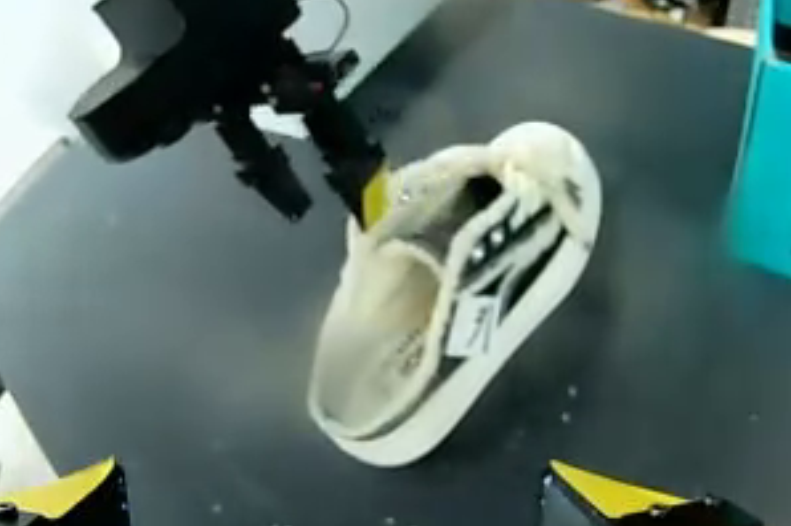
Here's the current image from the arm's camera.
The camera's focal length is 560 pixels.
Side to side, the width of the shoe at (479, 245) is about 0.11 m.
The z-distance from the camera to the shoe at (479, 245) is 0.28 m.
